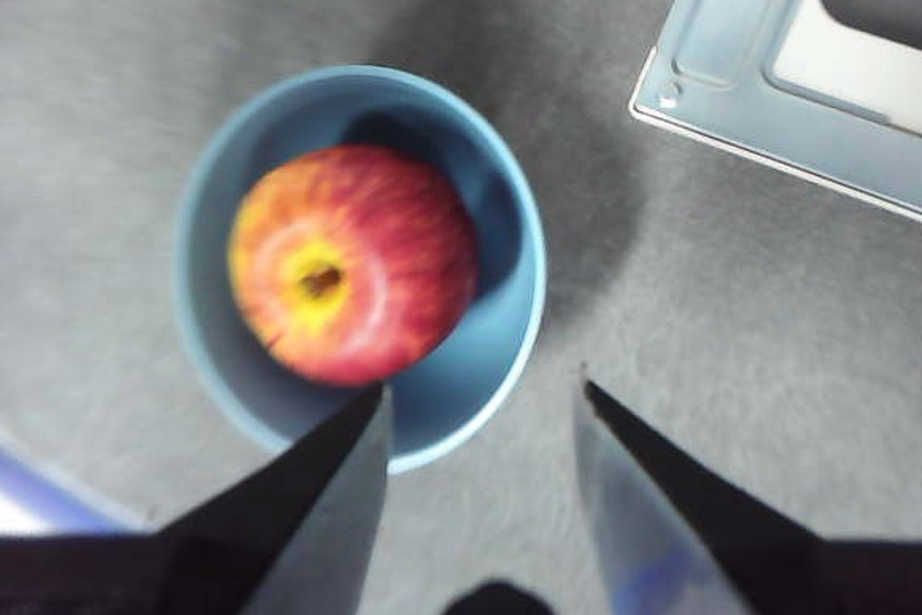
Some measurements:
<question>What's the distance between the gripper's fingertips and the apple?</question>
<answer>About 8.2 cm.</answer>
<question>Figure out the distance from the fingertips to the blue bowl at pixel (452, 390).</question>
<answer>About 10.3 cm.</answer>
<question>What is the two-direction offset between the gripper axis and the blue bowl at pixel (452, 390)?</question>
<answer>Left 1.1 cm, down 5.3 cm.</answer>
